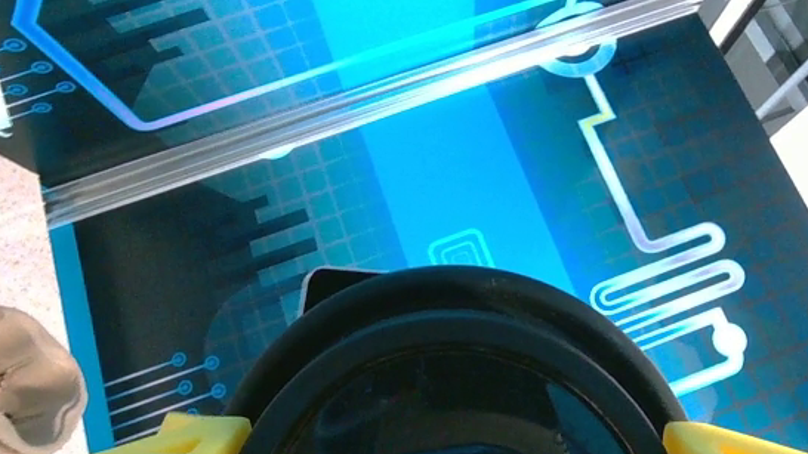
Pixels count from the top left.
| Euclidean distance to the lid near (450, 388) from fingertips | 1.1 centimetres |
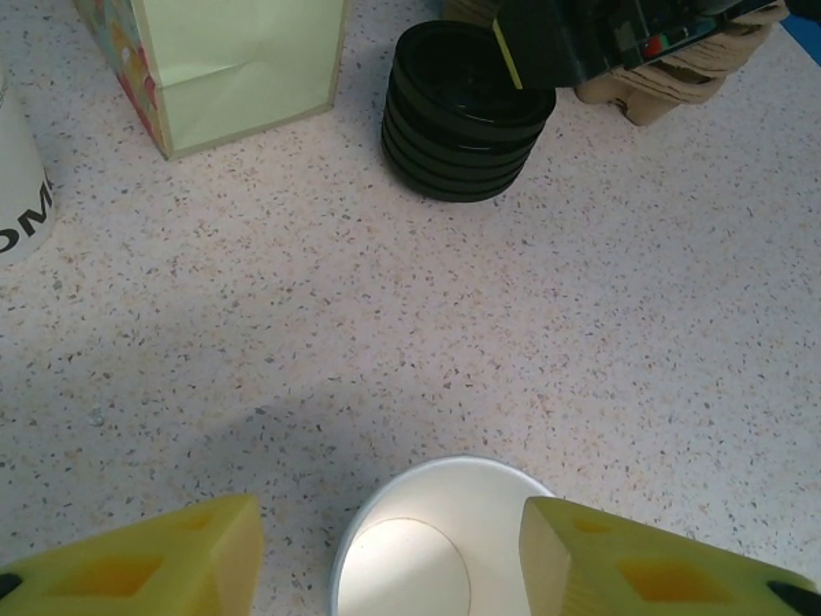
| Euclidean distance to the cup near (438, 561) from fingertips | 17.1 centimetres |
